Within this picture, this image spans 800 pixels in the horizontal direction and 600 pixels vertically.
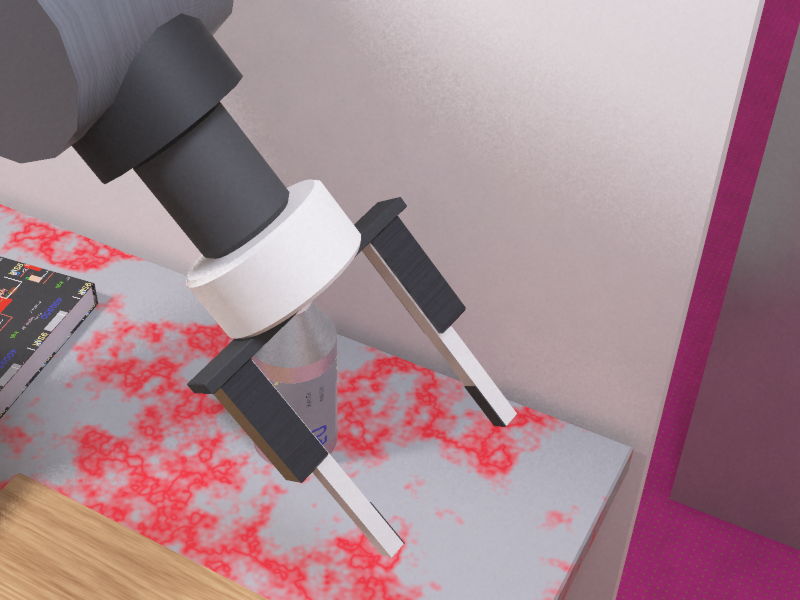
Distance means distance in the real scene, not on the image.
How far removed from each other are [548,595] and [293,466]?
343 millimetres

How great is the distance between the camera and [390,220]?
56.7 cm

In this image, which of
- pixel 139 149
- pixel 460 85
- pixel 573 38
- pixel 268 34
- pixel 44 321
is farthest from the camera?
pixel 44 321

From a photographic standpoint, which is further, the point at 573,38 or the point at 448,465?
the point at 448,465

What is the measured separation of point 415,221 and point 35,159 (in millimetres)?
444

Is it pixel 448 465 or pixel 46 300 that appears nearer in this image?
pixel 448 465

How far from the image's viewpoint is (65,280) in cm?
101.2

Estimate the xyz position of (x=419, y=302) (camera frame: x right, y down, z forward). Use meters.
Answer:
(0.009, 0.001, 0.577)

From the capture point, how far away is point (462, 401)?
0.95 m

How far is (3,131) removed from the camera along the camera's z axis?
49.0 cm

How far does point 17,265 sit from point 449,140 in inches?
15.99

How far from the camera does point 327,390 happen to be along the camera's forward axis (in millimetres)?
863

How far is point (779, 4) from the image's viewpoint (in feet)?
10.21

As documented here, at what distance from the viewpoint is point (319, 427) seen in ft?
2.88

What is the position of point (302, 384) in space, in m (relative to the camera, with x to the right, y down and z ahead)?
(-0.067, 0.058, 0.842)

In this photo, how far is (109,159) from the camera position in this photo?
497 millimetres

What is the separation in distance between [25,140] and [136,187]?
0.55 m

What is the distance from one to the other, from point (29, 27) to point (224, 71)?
86 millimetres

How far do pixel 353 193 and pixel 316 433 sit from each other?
18.2 cm

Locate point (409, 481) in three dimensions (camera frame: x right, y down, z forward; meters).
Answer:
(0.007, 0.133, 0.893)

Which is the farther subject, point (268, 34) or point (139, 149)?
point (268, 34)

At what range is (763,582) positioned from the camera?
5.831 ft

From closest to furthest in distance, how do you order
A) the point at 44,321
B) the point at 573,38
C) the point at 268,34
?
the point at 573,38, the point at 268,34, the point at 44,321
